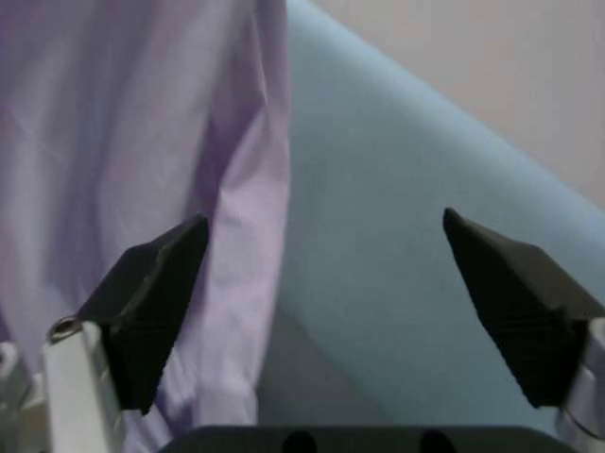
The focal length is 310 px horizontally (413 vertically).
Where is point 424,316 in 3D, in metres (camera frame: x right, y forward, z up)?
(0.200, 0.485, -0.105)

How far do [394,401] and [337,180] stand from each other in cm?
29.9

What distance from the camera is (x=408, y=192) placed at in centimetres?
49.0

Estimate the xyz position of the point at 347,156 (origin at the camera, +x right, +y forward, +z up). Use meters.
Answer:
(0.083, 0.530, 0.094)

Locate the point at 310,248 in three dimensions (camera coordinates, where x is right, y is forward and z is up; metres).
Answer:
(0.021, 0.575, -0.028)

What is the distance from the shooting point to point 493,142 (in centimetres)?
47.1

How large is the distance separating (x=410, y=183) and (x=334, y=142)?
0.462 feet

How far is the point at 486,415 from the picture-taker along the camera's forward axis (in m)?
0.457

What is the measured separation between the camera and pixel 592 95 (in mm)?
458

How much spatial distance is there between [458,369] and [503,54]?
15.39 inches

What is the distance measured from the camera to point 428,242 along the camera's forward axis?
0.478 m

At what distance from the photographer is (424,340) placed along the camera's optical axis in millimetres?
486

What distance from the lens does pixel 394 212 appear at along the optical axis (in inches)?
19.64

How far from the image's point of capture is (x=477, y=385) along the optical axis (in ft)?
1.508

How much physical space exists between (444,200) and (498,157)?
0.096 metres

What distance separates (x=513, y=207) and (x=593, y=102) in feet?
0.578

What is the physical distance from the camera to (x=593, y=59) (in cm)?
45.2

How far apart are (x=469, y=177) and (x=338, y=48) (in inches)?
10.51
